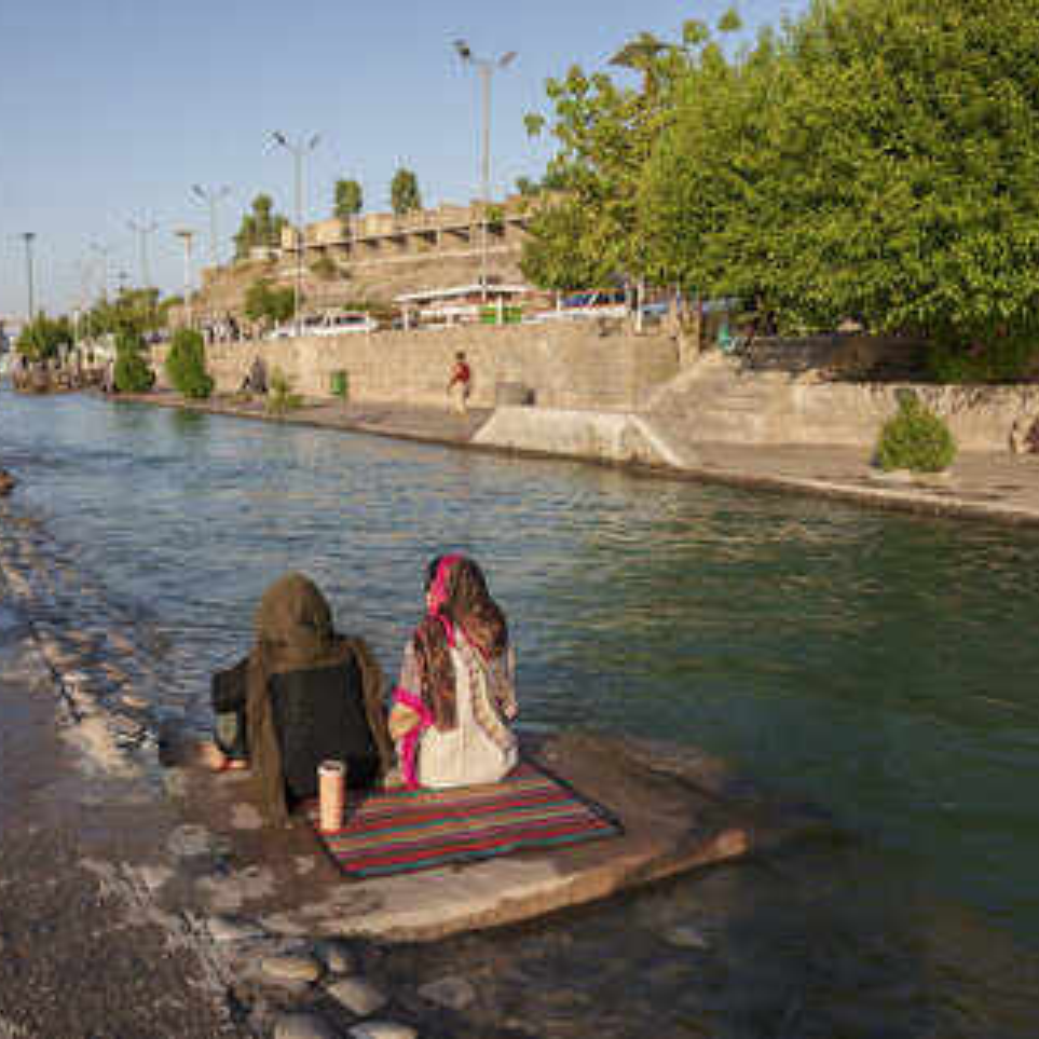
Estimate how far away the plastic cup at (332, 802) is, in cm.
430.9
